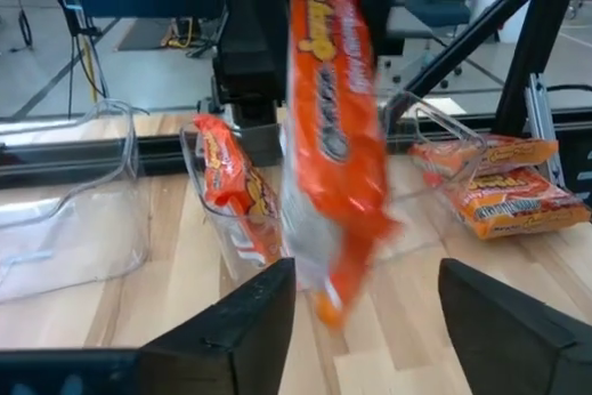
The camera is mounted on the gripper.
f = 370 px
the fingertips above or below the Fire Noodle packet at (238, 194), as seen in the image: below
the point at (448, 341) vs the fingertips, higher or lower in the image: lower
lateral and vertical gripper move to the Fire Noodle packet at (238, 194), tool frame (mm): left: 79, down: 25
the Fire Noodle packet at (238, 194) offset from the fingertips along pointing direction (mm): 154
